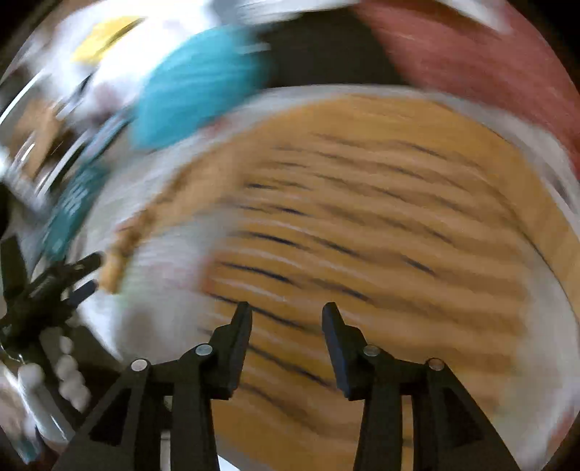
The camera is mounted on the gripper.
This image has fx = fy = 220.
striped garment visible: true
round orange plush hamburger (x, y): not found
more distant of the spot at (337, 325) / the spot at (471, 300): the spot at (471, 300)
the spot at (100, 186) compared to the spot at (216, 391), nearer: the spot at (216, 391)
